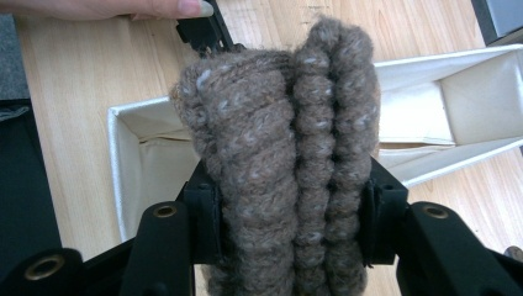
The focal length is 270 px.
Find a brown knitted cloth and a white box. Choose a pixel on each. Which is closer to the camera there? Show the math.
Brown knitted cloth: pixel (278, 107), depth ≈ 7.1 cm
White box: pixel (453, 94), depth ≈ 34.7 cm
Comparison: 7.1 < 34.7
Closer to the camera: brown knitted cloth
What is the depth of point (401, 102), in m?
0.34
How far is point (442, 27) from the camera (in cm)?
39.3
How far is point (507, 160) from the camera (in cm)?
39.3
